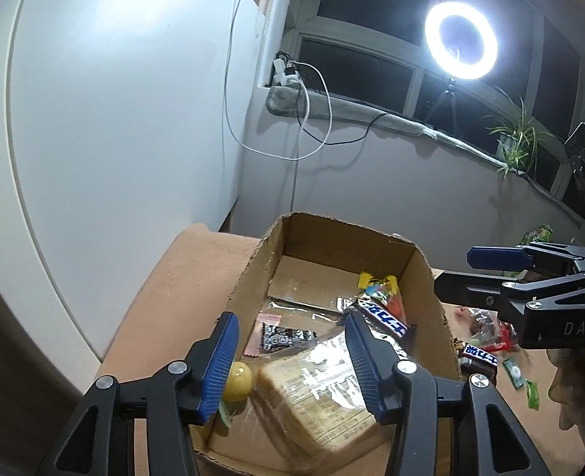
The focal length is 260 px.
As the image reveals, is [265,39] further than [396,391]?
Yes

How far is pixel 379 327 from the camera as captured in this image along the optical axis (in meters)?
0.219

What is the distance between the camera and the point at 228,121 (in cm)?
45.8

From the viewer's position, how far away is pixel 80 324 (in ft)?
0.454

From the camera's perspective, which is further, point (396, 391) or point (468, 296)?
point (468, 296)

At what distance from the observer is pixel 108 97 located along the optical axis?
0.430 ft

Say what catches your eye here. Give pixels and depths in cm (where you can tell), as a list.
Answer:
- ring light (461,41)
- yellow egg (236,386): 14.0 cm
- wrapped bread slice (322,405): 13.5 cm
- brown chocolate bar (381,312): 22.9 cm
- open cardboard box (255,266): 21.7 cm

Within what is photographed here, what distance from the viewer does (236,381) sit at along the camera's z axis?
14.1 centimetres

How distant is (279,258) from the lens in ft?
0.986

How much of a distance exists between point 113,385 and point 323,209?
0.720m

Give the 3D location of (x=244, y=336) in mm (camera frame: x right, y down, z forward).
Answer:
(-39, 79, 196)

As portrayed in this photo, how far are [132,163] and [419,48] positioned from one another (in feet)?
4.958

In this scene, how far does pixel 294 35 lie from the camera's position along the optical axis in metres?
1.026

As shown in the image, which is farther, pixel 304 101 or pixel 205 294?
pixel 304 101

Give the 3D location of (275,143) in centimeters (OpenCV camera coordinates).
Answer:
(-4.4, -25.3, 65.8)

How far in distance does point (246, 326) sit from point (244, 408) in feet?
0.221

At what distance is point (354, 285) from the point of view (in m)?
0.292

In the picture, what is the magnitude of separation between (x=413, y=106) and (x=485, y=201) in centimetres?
79.8
